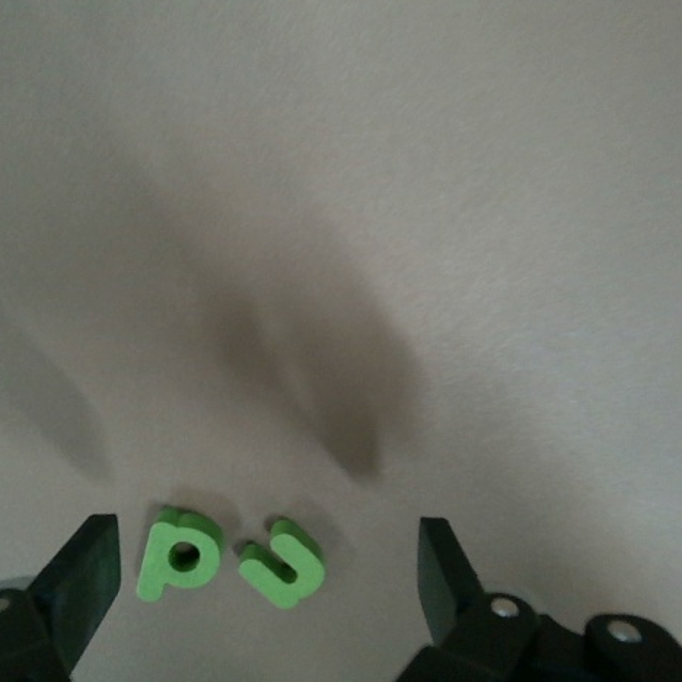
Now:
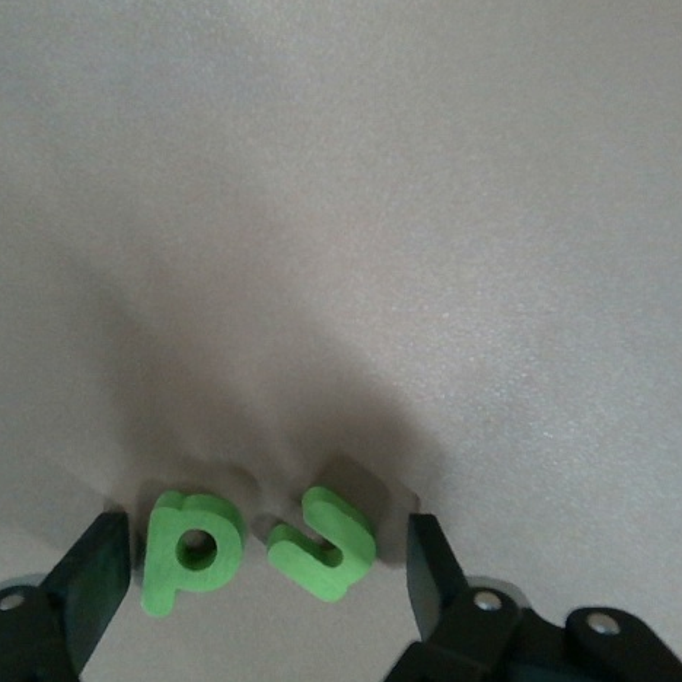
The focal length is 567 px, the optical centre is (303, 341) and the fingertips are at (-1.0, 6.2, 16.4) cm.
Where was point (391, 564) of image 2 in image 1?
[336, 585]
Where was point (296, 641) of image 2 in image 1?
[254, 633]
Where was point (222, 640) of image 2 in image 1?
[196, 624]
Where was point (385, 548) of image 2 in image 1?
[332, 572]
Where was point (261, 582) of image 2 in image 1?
[232, 587]
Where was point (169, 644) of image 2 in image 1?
[155, 620]
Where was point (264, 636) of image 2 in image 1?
[229, 625]
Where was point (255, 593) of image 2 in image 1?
[226, 594]
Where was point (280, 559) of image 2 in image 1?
[248, 572]
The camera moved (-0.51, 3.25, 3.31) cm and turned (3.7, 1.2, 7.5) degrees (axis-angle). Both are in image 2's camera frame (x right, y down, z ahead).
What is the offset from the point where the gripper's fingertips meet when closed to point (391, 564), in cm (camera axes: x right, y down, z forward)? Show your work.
In image 1: (336, 585)
Lens distortion: small
Without the rotation = (336, 585) rotated by (-3.7, -1.2, -7.5) degrees = (360, 623)
Parallax in y = 623 - 564 = 59 px
Pixels from centre = 623 - 341 = 282 px
Depth = (focal length * move down - pixels from centre * move ahead) / parallax = (567 * 3.25 - 282 * 3.31) / 59 = (1842.75 - 933.42) / 59 = 909.33 / 59 = 15.4 cm
Right of the camera = (x - centre x) * depth / focal length = (391 - 303) * 15.4 / 567 = 2.4 cm
Down from the camera = (y - centre y) * depth / focal length = (564 - 341) * 15.4 / 567 = 6.1 cm
Offset = (right, down, depth) - fingertips = (2.4, 6.1, 15.4) - (-1.0, 6.2, 16.4) = (3.4, -0.1, -1.0) cm
Would closing now pinch that exact spot? maybe
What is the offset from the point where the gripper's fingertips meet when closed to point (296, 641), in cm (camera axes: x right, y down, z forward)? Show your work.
In image 1: (254, 633)
Lens distortion: small
Without the rotation = (254, 633) rotated by (-3.7, -1.2, -7.5) degrees = (283, 686)
Parallax in y = 686 - 641 = 45 px
Pixels from centre = 686 - 341 = 345 px
Depth = (focal length * move down - pixels from centre * move ahead) / parallax = (567 * 3.25 - 345 * 3.31) / 45 = (1842.75 - 1141.95) / 45 = 700.8 / 45 = 15.6 cm
Right of the camera = (x - centre x) * depth / focal length = (296 - 303) * 15.6 / 567 = -0.2 cm
Down from the camera = (y - centre y) * depth / focal length = (641 - 341) * 15.6 / 567 = 8.3 cm
Offset = (right, down, depth) - fingertips = (-0.2, 8.3, 15.6) - (-1.0, 6.2, 16.4) = (0.8, 2.1, -0.8) cm
Would closing now pinch that exact spot? no
